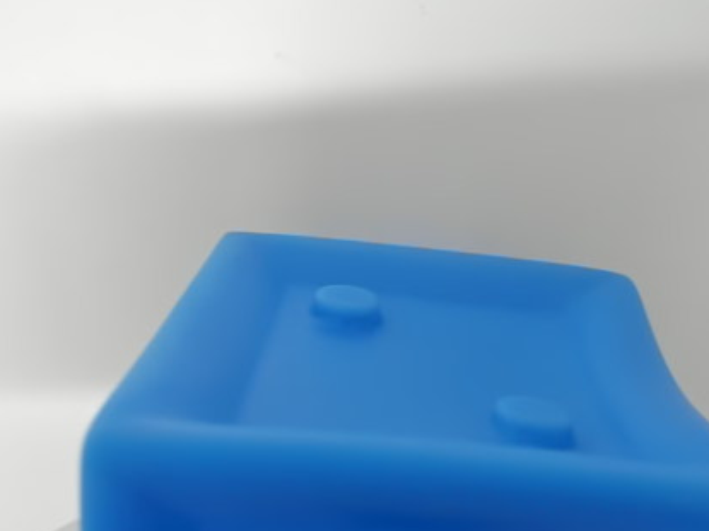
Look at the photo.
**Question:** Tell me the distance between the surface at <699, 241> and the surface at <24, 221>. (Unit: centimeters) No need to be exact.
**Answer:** About 10 centimeters, straight-line.

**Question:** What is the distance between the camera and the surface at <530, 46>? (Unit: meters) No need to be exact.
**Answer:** The depth is 0.12 meters.

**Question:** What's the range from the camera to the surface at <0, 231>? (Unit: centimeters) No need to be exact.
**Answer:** Estimated at 14 centimeters.

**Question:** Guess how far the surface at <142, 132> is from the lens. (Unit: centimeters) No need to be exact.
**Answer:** That's 13 centimeters.

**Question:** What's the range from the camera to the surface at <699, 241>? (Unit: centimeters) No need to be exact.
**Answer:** 13 centimeters or so.

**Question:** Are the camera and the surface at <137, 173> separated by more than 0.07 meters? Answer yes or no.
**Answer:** yes

